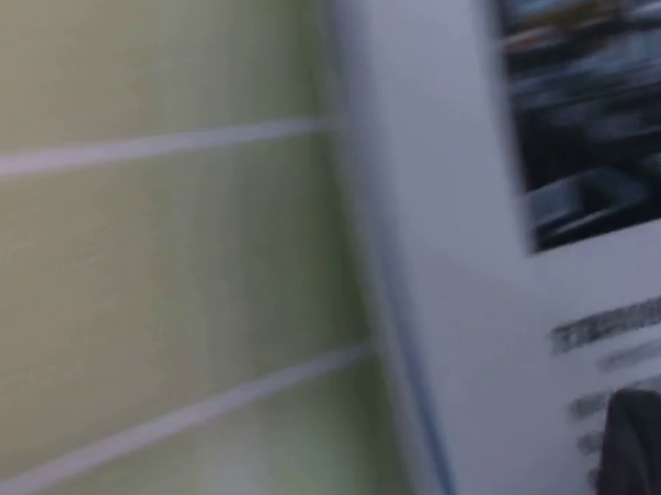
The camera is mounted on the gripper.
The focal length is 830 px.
(1) How much distance separates the camera from the surface at column 313, row 173, in meters?
Solution: 0.186
(2) How much distance separates the camera from the surface at column 24, row 286, in meters?
Solution: 0.141
(3) How much distance separates the camera from the surface at column 366, row 341, in meters?
Solution: 0.183
(4) How much distance separates the camera from the surface at column 249, row 451, in meters?
Solution: 0.160
(5) How much distance separates the camera from the surface at column 86, row 25, in meters?
Solution: 0.159
(6) How much distance separates the camera from the surface at column 374, row 421, in meters?
Solution: 0.179
